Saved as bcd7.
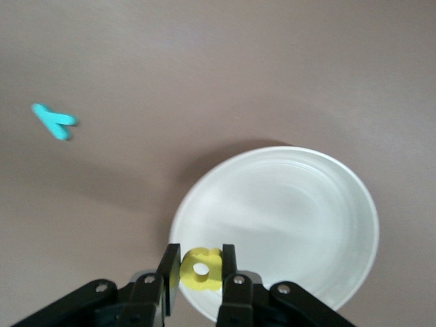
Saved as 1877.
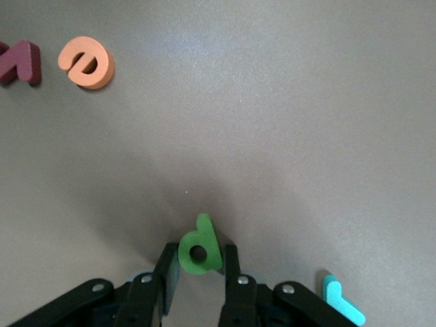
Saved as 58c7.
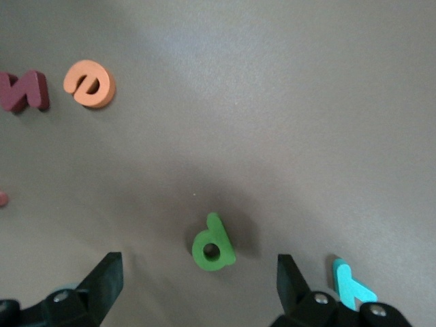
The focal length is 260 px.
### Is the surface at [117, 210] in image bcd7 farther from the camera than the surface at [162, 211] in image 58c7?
Yes

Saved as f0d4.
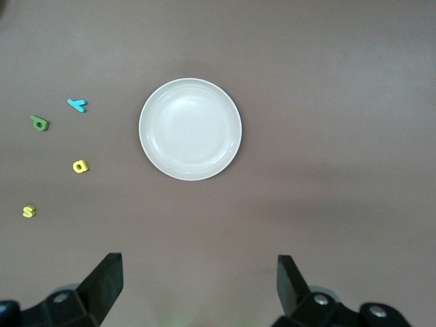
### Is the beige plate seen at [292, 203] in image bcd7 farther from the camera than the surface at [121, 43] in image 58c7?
Yes

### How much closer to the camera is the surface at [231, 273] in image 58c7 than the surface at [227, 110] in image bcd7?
7.3 cm

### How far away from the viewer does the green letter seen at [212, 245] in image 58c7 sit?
16.6 cm

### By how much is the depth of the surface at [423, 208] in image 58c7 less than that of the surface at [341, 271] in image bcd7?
10.8 cm

